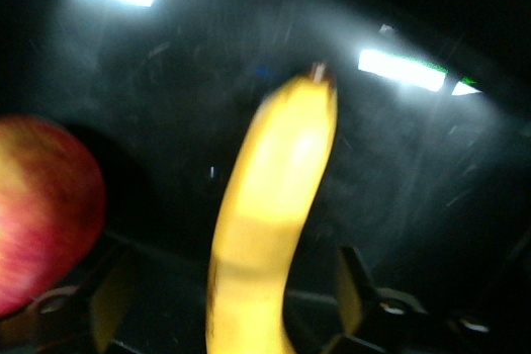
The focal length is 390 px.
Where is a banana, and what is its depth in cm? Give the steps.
Position in the image: (270, 209)
Edge pixels: (220, 206), (305, 220)
Apparent span = √((305 - 220)² + (220 - 206)²) = 86 px
Real span ≈ 3.4 cm
Depth = focal length · real span / apparent span = 390 · 3.4 / 86 = 15.4 cm
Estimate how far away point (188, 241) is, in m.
0.195
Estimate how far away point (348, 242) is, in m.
0.194
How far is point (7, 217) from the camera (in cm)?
12.9
